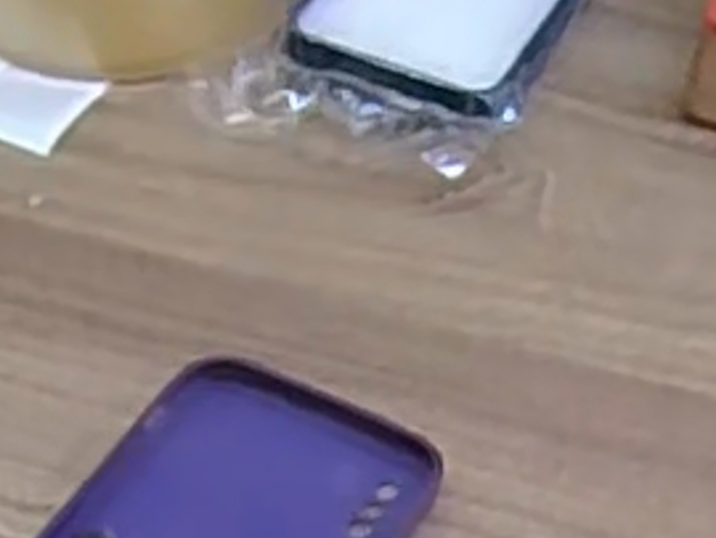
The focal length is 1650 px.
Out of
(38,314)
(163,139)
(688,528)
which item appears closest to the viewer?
(688,528)

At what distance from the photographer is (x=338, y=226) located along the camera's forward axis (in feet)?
1.53

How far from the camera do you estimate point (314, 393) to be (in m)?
0.42

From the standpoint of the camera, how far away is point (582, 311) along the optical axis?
0.45 meters

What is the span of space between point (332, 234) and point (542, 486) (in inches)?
4.00

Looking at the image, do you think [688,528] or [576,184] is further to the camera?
[576,184]

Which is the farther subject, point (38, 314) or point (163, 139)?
point (163, 139)

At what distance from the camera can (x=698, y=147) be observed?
49.7 centimetres

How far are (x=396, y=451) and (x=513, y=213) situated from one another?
0.10 m

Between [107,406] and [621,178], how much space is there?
16.7cm

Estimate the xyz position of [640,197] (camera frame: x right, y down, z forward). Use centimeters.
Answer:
(8.3, -2.1, 48.1)

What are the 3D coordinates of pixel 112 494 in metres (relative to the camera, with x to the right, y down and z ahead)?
(-0.058, 0.053, 0.393)

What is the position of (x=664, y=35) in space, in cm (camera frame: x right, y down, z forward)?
(9.8, -7.5, 52.6)

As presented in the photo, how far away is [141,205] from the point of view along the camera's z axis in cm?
47.6

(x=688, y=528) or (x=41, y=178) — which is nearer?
(x=688, y=528)

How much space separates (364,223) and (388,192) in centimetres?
1.5

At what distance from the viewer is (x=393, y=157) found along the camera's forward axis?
0.49 metres

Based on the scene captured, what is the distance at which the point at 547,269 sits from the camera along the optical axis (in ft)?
1.51

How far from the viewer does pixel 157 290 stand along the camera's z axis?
44.9 centimetres

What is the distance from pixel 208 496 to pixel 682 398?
12.6cm

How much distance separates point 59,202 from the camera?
476mm

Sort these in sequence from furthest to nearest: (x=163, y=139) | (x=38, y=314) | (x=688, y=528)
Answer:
(x=163, y=139) > (x=38, y=314) > (x=688, y=528)

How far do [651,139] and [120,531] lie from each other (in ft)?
0.69
